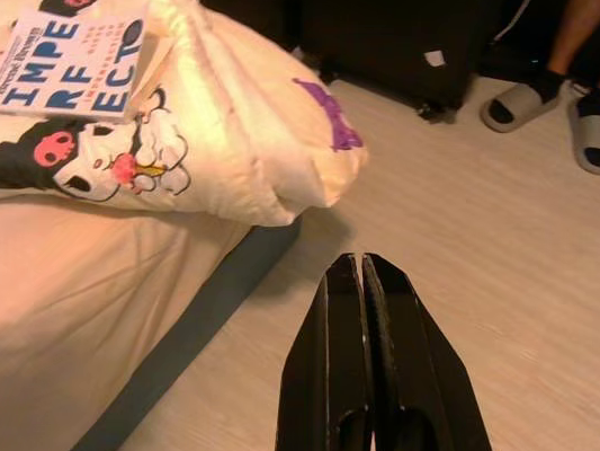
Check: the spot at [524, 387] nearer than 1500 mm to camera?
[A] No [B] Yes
[B]
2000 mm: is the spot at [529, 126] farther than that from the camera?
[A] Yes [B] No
[B]
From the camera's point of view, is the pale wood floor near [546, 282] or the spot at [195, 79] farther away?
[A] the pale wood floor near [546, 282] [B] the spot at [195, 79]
[A]
